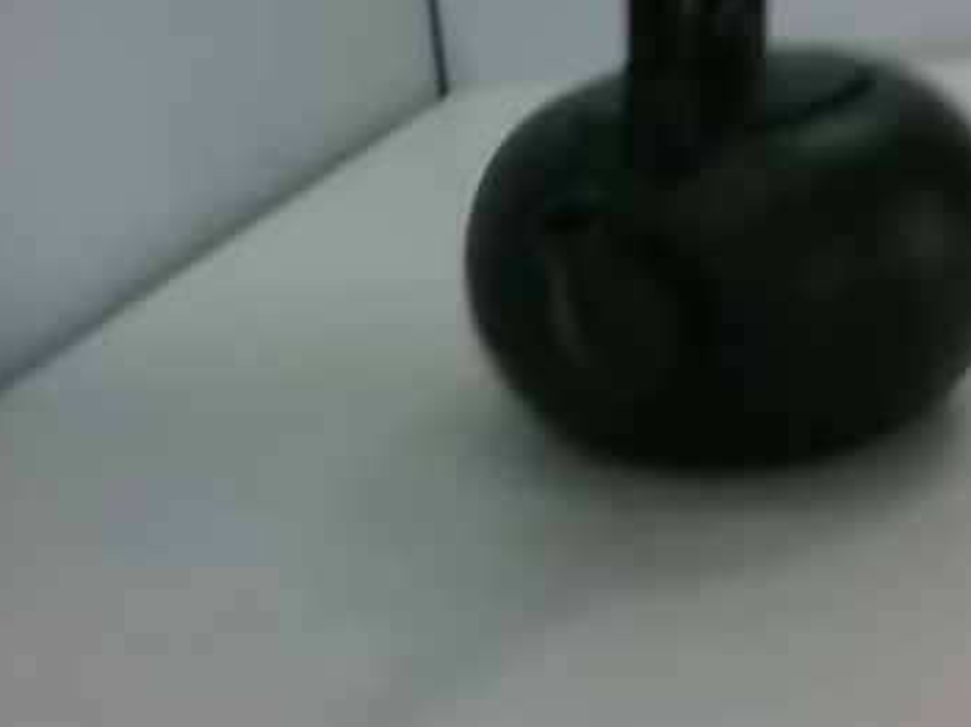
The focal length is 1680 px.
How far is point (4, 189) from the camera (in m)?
0.58
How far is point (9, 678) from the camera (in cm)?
39.1
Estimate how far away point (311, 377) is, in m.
0.53
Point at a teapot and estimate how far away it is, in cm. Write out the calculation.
Pixel: (737, 288)
Opposite edges: (485, 343), (861, 58)
Size in pixels = √((861 − 485)² + (343 − 58)²) = 472 px
Actual size ≈ 11.5 cm
Depth = focal length × actual size ÷ size in pixels = 1680 × 11.5 ÷ 472 = 40.9 cm
